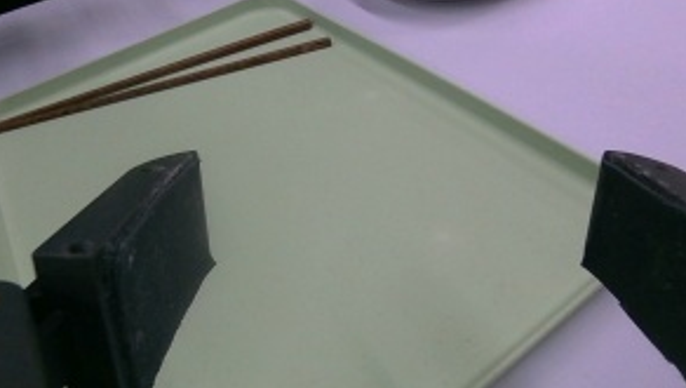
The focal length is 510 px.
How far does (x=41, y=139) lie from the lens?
0.360m

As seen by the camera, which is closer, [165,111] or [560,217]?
[560,217]

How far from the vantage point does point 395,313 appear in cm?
21.2

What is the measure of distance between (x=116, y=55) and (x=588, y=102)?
35.2 centimetres

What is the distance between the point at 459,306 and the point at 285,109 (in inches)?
7.27

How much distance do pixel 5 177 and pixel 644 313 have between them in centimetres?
36.4

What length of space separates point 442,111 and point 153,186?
0.241 meters

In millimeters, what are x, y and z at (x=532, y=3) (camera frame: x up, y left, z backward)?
(150, -149, -394)

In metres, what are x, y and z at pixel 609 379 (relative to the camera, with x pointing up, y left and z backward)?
(-0.067, -0.097, -0.179)

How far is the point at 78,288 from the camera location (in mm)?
71

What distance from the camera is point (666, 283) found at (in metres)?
0.084

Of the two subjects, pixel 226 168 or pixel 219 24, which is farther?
pixel 219 24

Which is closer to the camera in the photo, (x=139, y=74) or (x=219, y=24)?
(x=139, y=74)

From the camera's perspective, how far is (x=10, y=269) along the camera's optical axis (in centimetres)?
26.7

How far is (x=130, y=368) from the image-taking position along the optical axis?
3.01 inches

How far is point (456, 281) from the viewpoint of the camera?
0.218m

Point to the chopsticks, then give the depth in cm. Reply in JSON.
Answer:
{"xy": [165, 69], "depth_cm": 39.8}

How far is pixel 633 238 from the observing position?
0.092 meters

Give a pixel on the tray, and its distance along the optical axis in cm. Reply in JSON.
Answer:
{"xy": [344, 154], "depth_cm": 29.4}
